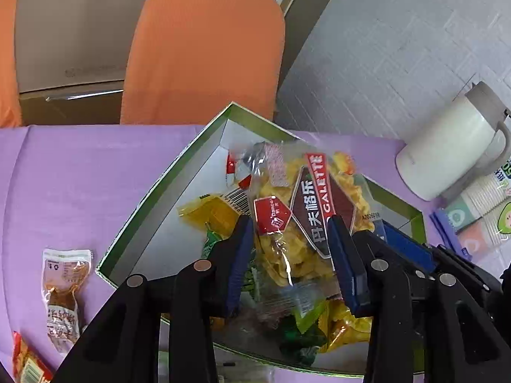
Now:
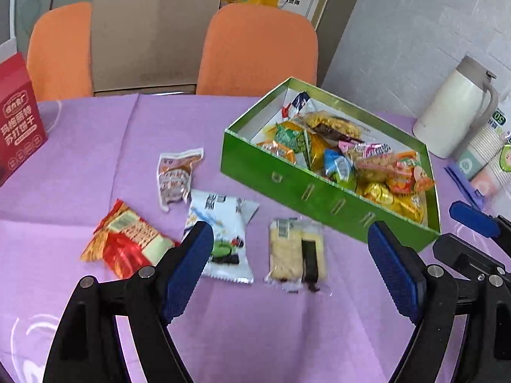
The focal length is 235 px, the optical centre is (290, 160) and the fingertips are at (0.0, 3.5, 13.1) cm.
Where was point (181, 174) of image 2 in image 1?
[64, 316]
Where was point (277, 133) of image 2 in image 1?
[201, 233]
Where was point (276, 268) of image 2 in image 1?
out of view
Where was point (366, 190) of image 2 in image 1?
[337, 314]
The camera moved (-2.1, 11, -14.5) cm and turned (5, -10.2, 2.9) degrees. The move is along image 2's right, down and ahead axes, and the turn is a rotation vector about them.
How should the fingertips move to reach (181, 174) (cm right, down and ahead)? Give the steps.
Same point in image 1: (64, 316)
Lens distortion: too large to triangulate
Depth by eye: about 23.8 cm
Right of the camera: about -12.0 cm
Down from the camera: about 1.6 cm
Offset = (right, down, depth) - fingertips = (-12.0, 1.6, 23.8) - (0.0, 3.5, 13.1) = (-12.0, -1.9, 10.7) cm
Between the fingers? no
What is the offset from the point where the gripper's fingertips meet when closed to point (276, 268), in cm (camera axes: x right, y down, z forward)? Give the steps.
Same point in image 1: out of view, so can't triangulate
Depth by eye: about 21.1 cm
Right of the camera: about -1.4 cm
Down from the camera: about 10.5 cm
Offset = (right, down, depth) - fingertips = (-1.4, 10.5, 21.1) - (0.0, 3.5, 13.1) = (-1.4, 7.0, 8.0) cm
Between the fingers? no
